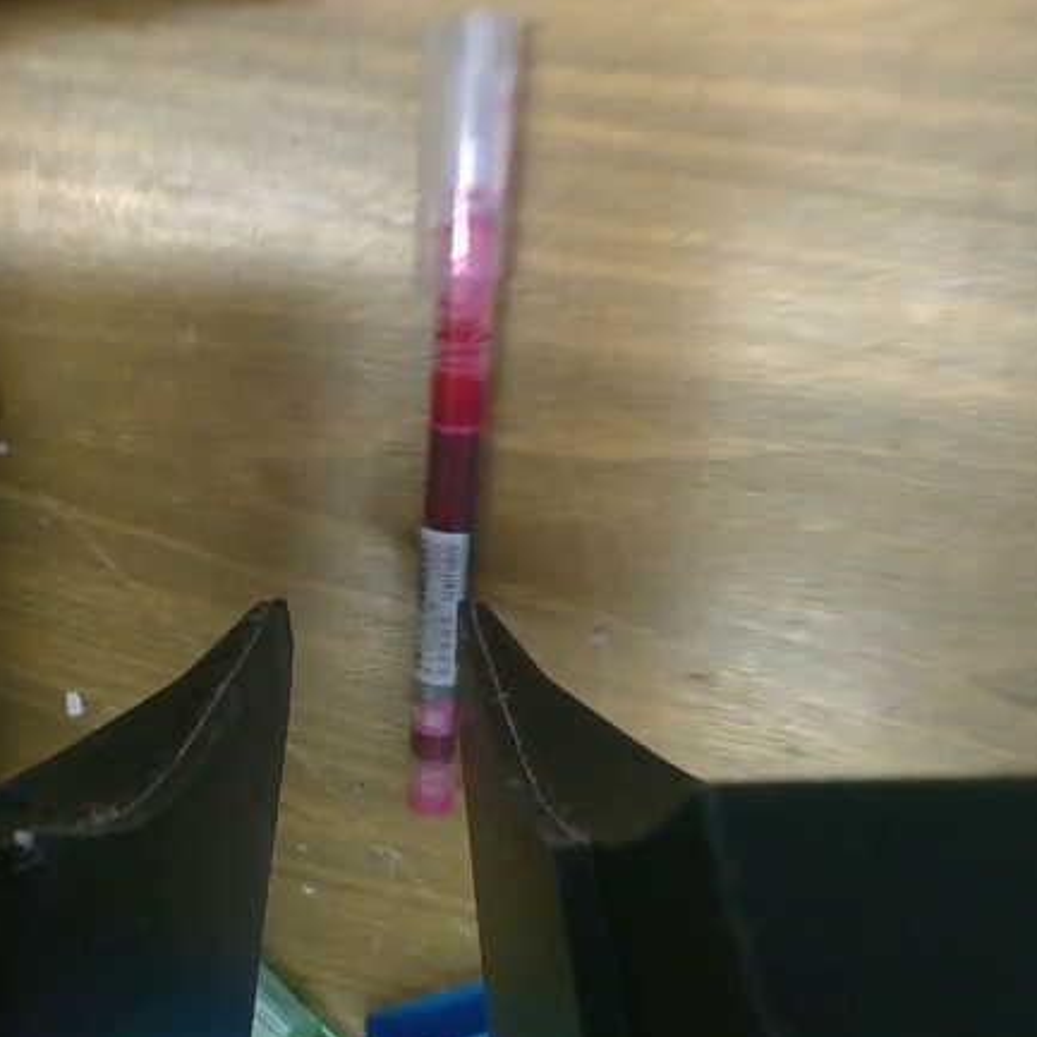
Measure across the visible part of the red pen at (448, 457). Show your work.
Actual size ~ 14.1 cm
Endpoints: (428, 813), (475, 12)
Apparent size = sqrt((475 - 428)**2 + (813 - 12)**2) = 802 px
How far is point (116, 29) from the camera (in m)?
0.163
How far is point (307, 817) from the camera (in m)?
0.198
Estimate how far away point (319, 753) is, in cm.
19.3
